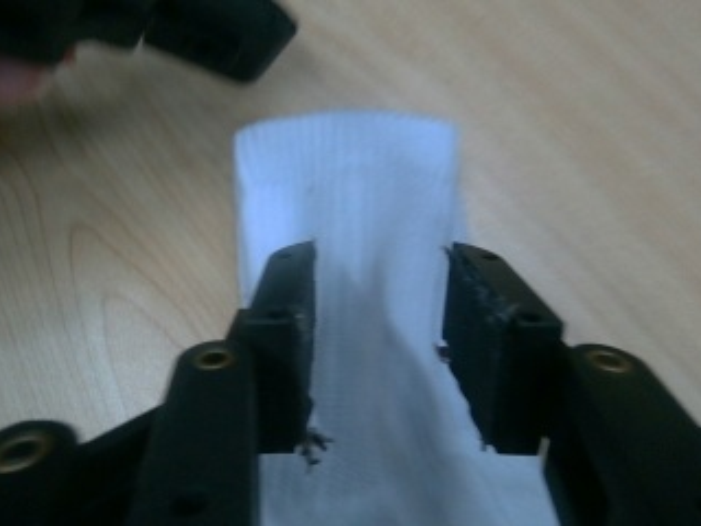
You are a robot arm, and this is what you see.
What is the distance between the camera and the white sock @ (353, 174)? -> 13.9 centimeters
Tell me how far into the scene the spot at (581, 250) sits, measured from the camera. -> 15.0 centimeters
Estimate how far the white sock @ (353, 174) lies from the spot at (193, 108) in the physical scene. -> 7.1 centimeters
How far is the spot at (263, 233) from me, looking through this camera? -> 13.9 centimeters
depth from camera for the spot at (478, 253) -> 9.4 centimeters
